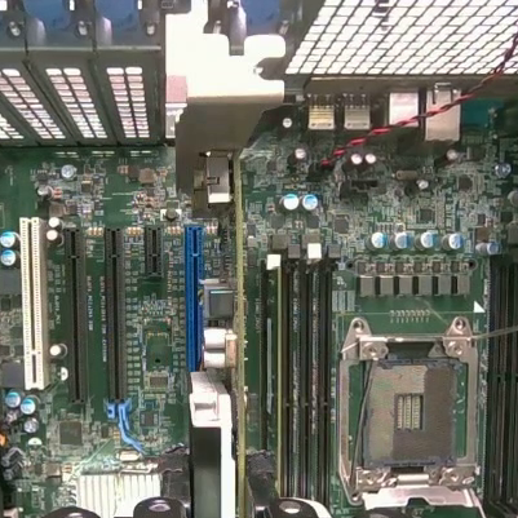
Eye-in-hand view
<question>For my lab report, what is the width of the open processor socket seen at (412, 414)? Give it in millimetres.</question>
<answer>Looks like 76 millimetres.</answer>
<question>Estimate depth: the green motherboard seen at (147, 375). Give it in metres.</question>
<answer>It's roughly 0.270 metres from the lens.</answer>
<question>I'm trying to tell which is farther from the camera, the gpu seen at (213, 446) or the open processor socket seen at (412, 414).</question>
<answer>Farther: the open processor socket</answer>
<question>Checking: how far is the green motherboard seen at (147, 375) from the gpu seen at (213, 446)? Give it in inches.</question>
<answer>It comes to 5.5 inches.</answer>
